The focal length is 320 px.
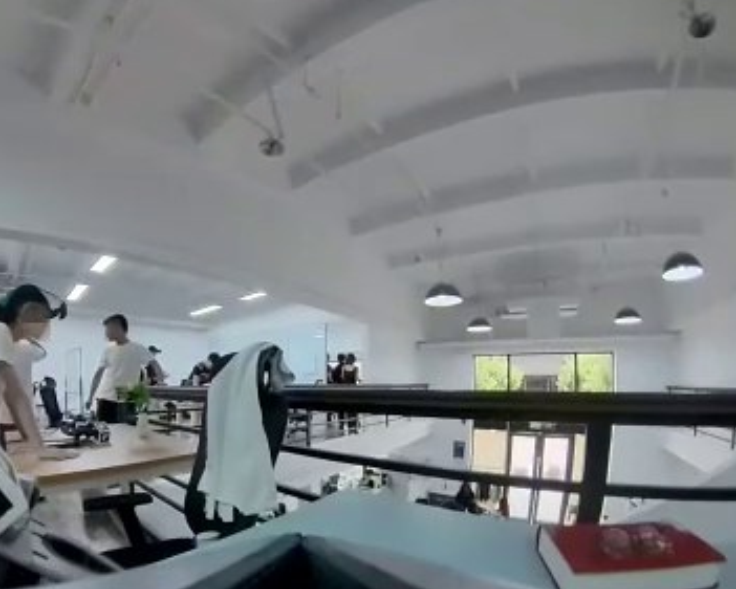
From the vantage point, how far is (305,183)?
3944 millimetres

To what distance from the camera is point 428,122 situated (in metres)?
3.305

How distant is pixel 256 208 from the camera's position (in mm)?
3640

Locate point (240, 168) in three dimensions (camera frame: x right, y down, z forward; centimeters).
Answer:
(-135.3, -145.1, 338.6)

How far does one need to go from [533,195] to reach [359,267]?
2.689 meters

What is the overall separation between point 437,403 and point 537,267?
5.574m

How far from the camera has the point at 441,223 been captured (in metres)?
4.913

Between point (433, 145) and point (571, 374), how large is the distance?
470.0 cm

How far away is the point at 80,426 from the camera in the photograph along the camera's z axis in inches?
40.48

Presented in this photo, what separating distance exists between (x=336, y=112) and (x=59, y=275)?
4.837 metres

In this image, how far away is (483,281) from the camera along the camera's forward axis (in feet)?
20.134

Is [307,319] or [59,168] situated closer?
[59,168]

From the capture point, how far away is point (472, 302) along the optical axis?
631.6 cm

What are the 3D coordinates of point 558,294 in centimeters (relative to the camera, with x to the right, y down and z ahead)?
(358.9, -14.1, 579.4)

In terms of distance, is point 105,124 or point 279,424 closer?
point 279,424

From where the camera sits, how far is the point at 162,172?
8.835 feet

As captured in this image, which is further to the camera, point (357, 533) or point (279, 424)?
point (279, 424)

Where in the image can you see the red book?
(628, 556)
